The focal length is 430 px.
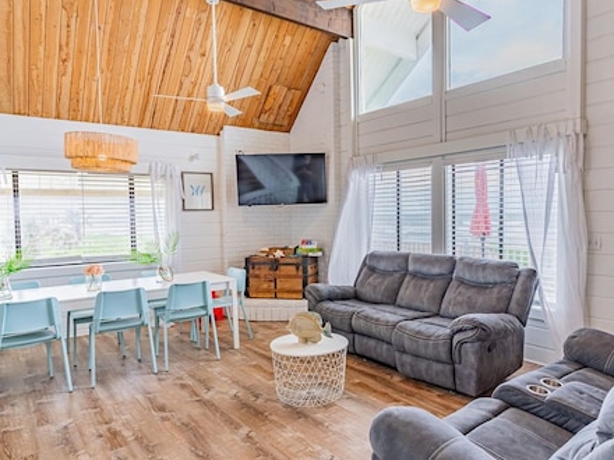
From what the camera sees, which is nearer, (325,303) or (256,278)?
(325,303)

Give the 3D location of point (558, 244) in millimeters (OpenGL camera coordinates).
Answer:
(2257, -131, -3625)

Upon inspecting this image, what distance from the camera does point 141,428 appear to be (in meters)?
3.09

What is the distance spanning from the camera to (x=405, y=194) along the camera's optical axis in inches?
210

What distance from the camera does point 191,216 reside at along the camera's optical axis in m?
6.53

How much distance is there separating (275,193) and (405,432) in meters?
5.13

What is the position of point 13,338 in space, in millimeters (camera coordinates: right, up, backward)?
(-2372, -880, -3725)

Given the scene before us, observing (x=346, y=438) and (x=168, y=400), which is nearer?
(x=346, y=438)

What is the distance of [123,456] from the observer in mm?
2750

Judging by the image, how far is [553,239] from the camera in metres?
3.72

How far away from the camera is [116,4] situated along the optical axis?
4.84 m

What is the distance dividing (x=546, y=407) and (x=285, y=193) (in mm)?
4903

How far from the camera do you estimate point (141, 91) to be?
5.78 metres

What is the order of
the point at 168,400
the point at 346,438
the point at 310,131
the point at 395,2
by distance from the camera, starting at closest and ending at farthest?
the point at 346,438 < the point at 168,400 < the point at 395,2 < the point at 310,131

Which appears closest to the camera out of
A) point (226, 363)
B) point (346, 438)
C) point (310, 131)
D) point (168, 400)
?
point (346, 438)

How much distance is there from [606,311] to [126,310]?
421 cm

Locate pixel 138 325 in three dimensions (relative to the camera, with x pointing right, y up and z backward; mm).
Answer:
(-1543, -888, -4139)

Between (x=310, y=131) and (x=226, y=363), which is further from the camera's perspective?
(x=310, y=131)

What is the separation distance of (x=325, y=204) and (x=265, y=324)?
6.39 feet

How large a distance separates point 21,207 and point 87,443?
3.70 m

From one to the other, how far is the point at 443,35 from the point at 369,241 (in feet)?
8.78

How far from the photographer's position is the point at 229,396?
11.6 ft

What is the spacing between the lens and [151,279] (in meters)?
4.89
